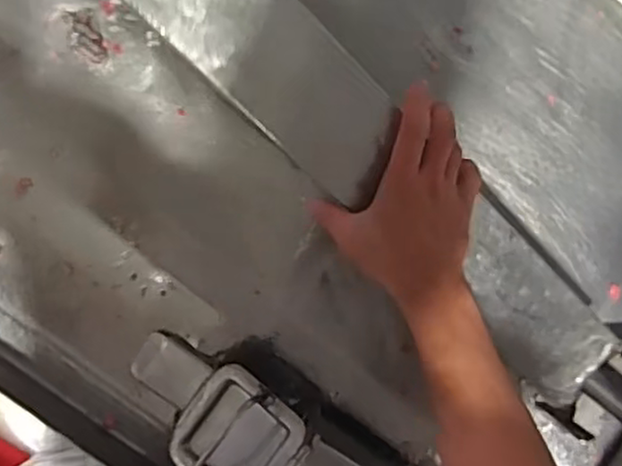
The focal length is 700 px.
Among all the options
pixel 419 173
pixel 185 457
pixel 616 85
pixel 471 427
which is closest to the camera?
pixel 471 427

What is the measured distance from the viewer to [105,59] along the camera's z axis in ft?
2.372

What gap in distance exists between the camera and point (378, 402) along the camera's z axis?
0.742m

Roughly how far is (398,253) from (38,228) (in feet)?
1.269

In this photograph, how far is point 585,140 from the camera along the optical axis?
72.2 cm

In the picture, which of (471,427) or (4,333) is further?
(4,333)

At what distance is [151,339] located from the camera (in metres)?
0.727

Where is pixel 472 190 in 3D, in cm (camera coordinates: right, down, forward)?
(13.5, -3.5, 56.8)

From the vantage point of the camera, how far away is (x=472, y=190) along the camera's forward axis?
568 millimetres

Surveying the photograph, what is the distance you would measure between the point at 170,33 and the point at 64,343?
0.354 metres

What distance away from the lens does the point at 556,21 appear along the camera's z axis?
732 mm

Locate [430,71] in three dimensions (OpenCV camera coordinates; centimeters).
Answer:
(12.6, -16.4, 72.0)

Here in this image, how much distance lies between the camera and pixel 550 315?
62.4cm

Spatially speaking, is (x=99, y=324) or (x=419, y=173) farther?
(x=99, y=324)

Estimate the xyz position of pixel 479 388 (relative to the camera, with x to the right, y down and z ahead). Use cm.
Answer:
(12.1, 11.2, 48.1)

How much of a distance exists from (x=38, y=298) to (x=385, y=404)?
37.1 cm

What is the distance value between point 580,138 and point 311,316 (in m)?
0.343

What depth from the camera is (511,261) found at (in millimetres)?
609

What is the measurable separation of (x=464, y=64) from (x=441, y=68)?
0.024 meters

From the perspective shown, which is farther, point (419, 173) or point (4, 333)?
point (4, 333)

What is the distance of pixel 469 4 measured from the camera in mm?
712

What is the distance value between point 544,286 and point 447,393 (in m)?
0.188

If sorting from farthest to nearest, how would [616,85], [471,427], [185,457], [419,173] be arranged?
[616,85] → [185,457] → [419,173] → [471,427]
